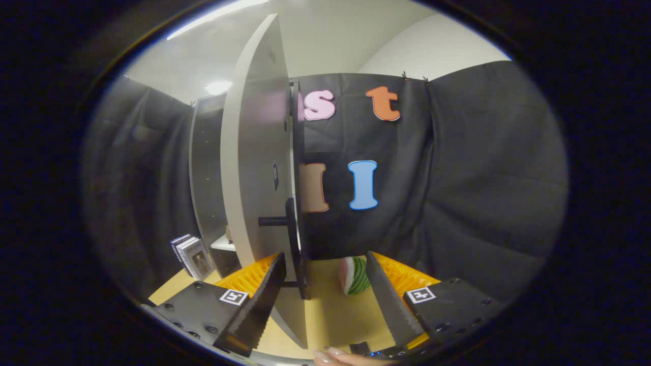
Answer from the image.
Q1. Where along the depth axis is pixel [330, 246], counting from the camera? Report lengths in millimeters. Number only.
A1. 1021

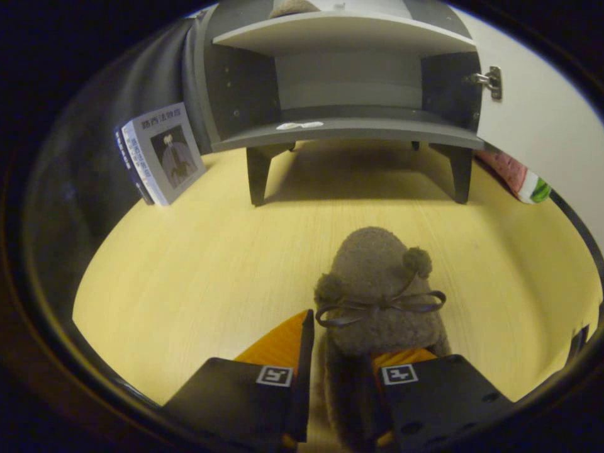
Q2. Where along the depth axis is pixel [501, 177], counting from the camera? Report lengths in millimeters. Number only.
A2. 318

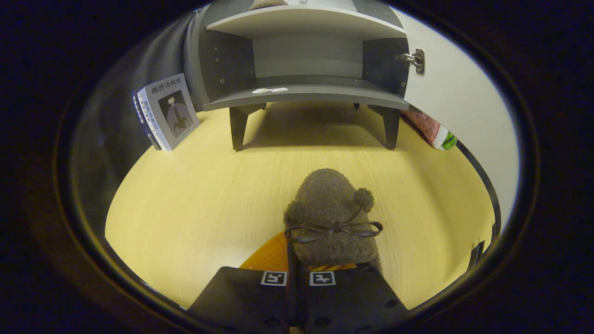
Q3. Where along the depth axis is pixel [257, 167], counting from the camera? Report lengths in millimeters. Number only.
A3. 273

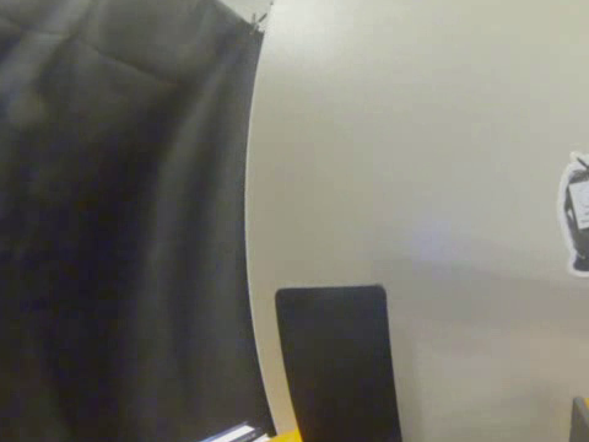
Q4. Where along the depth axis is pixel [199, 271], counting from the camera? Report lengths in millimeters. Number only.
A4. 903

